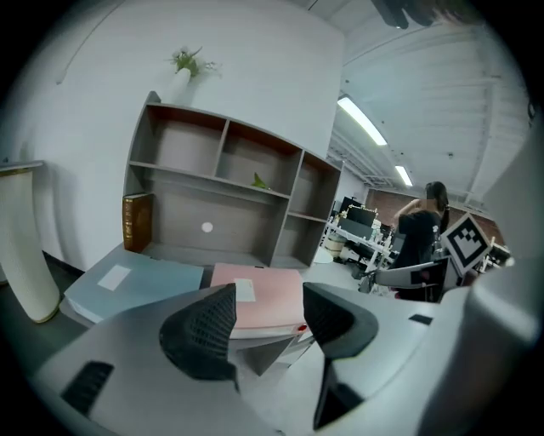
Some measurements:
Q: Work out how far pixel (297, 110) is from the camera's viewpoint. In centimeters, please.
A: around 54.7 cm
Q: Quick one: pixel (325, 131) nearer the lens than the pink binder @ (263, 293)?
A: nope
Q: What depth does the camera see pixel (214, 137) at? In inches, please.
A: around 18.0 in
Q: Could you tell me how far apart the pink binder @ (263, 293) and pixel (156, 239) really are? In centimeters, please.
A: around 53.7 cm
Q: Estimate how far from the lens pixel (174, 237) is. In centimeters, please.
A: around 50.2 cm
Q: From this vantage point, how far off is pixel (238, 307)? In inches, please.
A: around 10.2 in
